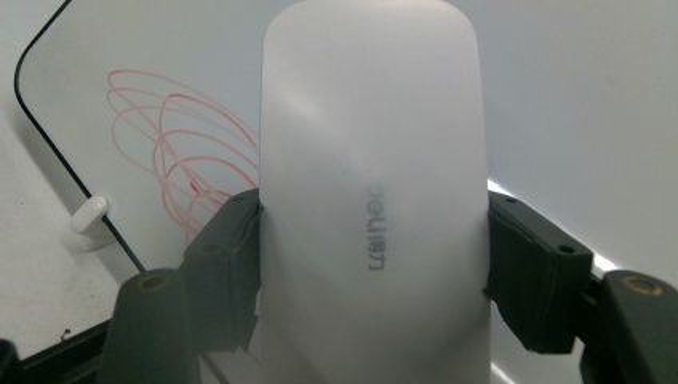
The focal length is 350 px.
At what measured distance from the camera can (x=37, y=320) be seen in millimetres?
166

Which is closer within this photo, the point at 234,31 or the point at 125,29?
the point at 234,31

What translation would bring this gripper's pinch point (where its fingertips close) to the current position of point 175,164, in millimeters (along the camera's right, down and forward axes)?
(-94, -21, 68)

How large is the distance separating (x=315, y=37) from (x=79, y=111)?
18.3 centimetres

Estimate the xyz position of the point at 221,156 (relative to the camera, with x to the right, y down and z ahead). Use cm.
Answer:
(-5.9, -1.8, 17.5)

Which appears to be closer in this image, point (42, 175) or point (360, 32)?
point (360, 32)

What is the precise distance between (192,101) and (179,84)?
1.5 cm

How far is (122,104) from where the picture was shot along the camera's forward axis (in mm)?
198

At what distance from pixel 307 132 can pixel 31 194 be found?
213mm

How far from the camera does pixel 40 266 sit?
0.182 meters

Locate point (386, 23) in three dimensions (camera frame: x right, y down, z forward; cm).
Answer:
(1.3, -4.7, 9.6)

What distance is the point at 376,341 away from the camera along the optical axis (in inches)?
3.34

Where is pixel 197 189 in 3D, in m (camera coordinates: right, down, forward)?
(-0.071, -0.001, 0.174)

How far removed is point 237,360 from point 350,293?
8.9 centimetres

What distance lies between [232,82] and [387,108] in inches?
4.75

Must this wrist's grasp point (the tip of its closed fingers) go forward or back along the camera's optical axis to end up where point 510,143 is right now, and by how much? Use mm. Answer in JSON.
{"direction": "forward", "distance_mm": 51}

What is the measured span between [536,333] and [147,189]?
0.181m

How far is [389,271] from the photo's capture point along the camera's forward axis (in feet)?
0.278

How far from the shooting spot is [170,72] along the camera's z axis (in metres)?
0.195

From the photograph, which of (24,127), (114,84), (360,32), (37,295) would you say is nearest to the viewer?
(360,32)

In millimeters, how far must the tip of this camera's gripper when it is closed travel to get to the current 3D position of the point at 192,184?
104

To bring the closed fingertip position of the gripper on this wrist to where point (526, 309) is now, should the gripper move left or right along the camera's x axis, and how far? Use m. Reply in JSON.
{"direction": "right", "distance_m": 0.032}

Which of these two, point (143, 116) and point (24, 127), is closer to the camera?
point (143, 116)

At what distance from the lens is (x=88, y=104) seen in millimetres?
204

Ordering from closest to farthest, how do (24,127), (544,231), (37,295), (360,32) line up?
(544,231)
(360,32)
(37,295)
(24,127)

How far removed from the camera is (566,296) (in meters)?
0.069

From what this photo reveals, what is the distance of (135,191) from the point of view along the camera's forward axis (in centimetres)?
18.3
